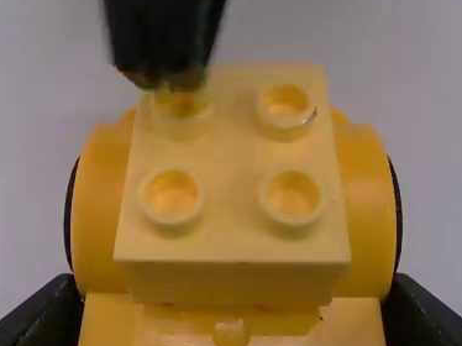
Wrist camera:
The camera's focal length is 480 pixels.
Query: Compute the distance between the fingertips and the yellow block @ column 231, row 221.
(A) 0.022m
(B) 0.034m
(C) 0.051m
Result: (B) 0.034m
